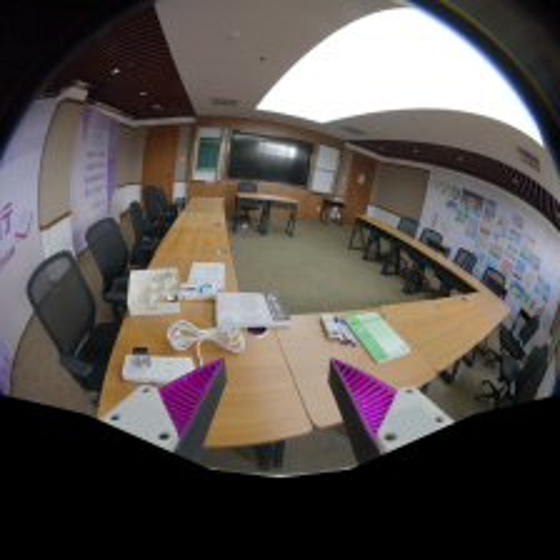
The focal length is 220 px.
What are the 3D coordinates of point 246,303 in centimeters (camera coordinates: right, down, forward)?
(-13.2, 9.5, 83.9)

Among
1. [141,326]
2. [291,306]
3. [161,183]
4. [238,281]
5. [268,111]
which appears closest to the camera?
[141,326]

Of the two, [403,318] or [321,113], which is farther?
[321,113]

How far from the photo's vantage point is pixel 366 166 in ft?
19.71

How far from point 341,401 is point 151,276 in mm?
849

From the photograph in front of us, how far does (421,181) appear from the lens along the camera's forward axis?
15.065 ft

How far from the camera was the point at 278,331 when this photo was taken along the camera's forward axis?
0.77m

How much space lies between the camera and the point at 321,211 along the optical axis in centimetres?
630.0

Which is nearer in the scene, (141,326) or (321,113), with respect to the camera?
(141,326)

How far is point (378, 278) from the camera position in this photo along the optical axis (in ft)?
10.92

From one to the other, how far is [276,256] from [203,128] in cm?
396.1

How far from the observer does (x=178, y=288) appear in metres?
0.83

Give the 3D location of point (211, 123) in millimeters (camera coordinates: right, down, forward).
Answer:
(-1720, -3866, 4203)

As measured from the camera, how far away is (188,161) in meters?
4.62

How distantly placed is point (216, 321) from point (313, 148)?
6005 mm

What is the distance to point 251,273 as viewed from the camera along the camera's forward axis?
2772 millimetres

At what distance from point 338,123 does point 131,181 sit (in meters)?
5.13

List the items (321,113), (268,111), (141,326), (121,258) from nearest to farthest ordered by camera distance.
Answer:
(141,326)
(121,258)
(321,113)
(268,111)

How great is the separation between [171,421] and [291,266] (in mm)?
3107

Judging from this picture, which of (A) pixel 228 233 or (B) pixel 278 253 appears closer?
(B) pixel 278 253

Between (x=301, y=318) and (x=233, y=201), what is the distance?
527.1 centimetres

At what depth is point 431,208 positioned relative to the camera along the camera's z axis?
4.29 m

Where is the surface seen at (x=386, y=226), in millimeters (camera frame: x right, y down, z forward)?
(2000, -1002, 3716)
